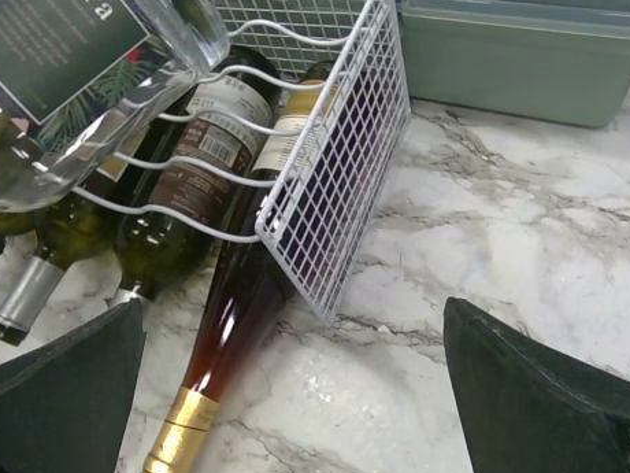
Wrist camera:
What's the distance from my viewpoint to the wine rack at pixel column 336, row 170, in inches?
13.7

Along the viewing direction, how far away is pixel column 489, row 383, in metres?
0.108

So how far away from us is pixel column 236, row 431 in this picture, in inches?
14.8

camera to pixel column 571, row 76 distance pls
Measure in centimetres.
37.7

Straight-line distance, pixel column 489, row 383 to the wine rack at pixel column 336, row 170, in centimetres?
25.2

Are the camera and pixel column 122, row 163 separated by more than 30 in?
nope

